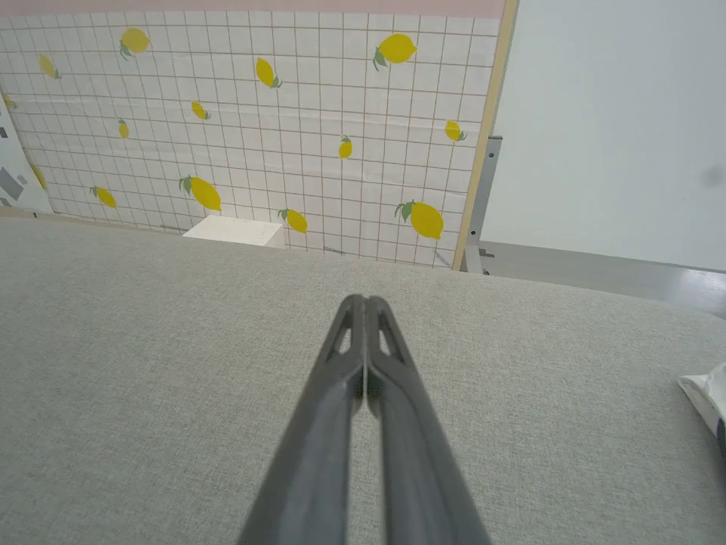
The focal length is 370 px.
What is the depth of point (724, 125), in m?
0.81
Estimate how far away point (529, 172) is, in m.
0.97
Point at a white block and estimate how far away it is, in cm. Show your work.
Pixel: (262, 233)
Opposite edges: (195, 225), (284, 236)
Size in pixels = √((284 − 195)² + (236 − 225)²) = 90 px
Real size ≈ 24.7 cm
Distance = focal length × real size ÷ size in pixels = 370 × 24.7 ÷ 90 = 101.5 cm
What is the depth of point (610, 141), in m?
0.89
